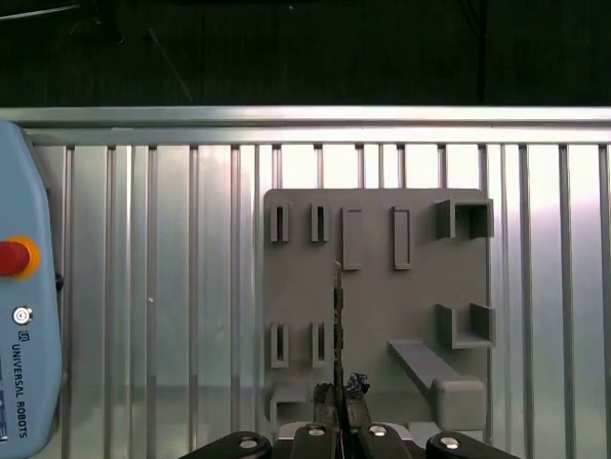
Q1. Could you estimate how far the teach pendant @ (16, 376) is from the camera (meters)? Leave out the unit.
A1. 0.345

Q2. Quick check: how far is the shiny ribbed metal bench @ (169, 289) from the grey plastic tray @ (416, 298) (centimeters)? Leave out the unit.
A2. 23.1

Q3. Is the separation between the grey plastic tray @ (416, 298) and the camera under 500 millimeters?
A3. Yes.

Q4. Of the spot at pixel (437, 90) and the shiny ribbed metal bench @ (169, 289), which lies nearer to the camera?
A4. shiny ribbed metal bench @ (169, 289)

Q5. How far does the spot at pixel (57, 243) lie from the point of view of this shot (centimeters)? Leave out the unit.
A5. 38.1

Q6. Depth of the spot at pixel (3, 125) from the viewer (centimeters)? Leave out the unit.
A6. 35.2

